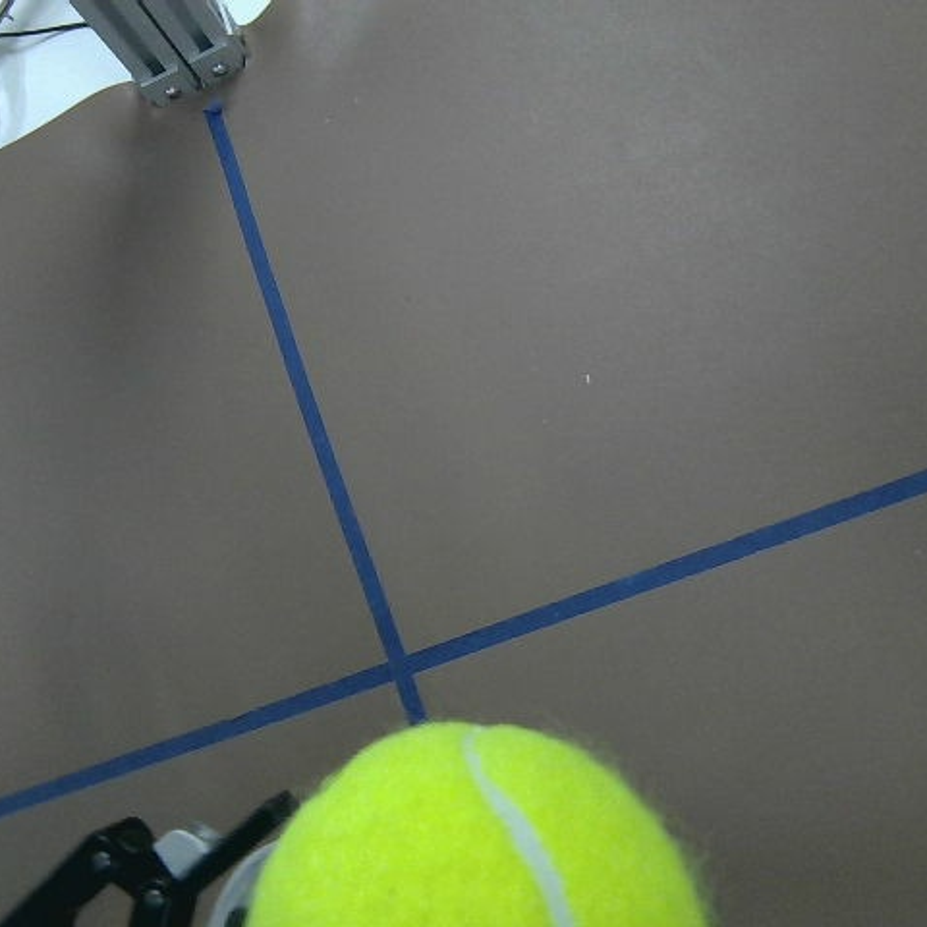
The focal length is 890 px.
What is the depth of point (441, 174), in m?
0.507
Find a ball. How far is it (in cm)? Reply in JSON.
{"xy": [454, 825], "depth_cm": 13.1}
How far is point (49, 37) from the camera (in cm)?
71.4
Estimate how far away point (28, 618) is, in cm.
52.4
